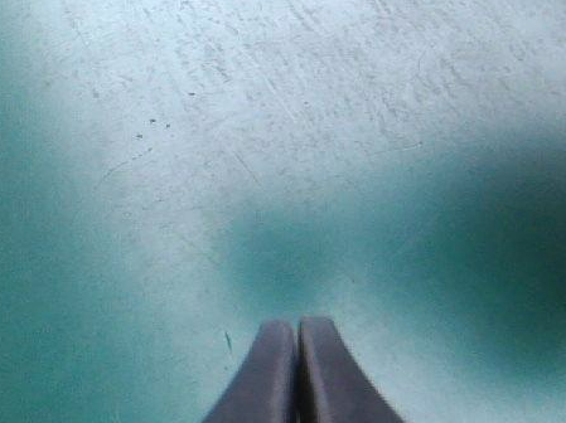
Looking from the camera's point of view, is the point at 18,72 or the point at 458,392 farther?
the point at 18,72

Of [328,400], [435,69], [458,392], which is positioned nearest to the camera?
[328,400]

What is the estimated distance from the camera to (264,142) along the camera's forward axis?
32.4 cm

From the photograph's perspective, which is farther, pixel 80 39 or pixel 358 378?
pixel 80 39

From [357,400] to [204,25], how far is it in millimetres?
332

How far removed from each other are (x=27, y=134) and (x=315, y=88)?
159 mm

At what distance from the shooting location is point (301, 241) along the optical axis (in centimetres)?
28.9

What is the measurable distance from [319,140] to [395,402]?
138mm

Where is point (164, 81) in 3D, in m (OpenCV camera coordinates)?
(-0.068, -0.075, 0.357)

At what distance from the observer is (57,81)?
364mm

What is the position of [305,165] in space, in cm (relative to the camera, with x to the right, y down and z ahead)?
(1.1, -2.3, 31.3)

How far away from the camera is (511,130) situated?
31.5cm

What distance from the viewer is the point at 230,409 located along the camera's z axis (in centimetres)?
8.5

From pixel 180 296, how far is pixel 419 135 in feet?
0.47

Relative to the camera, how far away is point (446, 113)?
325mm

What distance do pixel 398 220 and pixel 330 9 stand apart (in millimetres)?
159

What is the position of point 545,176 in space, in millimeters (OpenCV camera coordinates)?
(125, -17, 298)

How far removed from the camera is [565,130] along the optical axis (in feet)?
1.02

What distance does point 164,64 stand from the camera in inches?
14.36

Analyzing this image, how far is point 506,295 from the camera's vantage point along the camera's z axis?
0.871 ft

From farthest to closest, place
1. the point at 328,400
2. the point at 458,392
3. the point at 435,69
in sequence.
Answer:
1. the point at 435,69
2. the point at 458,392
3. the point at 328,400

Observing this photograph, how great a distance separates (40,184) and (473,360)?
0.735 feet

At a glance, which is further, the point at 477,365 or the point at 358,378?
the point at 477,365
